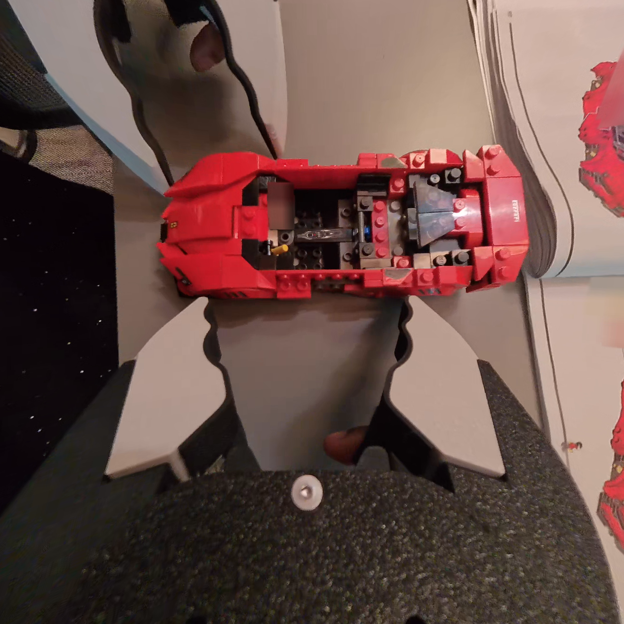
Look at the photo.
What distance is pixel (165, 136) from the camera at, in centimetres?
15.2
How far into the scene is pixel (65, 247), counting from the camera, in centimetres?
14.5
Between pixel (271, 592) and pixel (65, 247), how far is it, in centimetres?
18.5
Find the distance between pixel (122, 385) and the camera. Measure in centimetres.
7.6
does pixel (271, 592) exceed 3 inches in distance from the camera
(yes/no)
No
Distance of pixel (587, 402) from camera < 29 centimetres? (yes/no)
Yes
